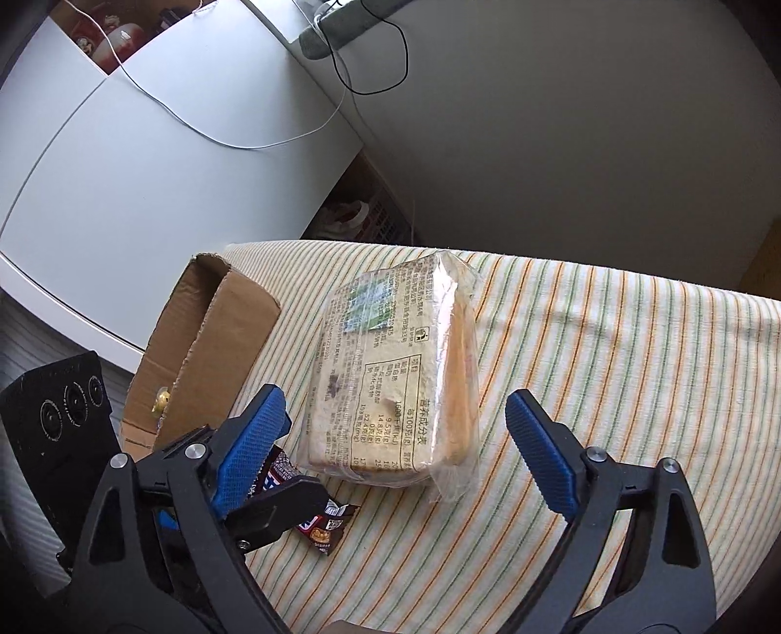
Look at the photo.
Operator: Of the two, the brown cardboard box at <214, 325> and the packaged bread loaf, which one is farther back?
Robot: brown cardboard box
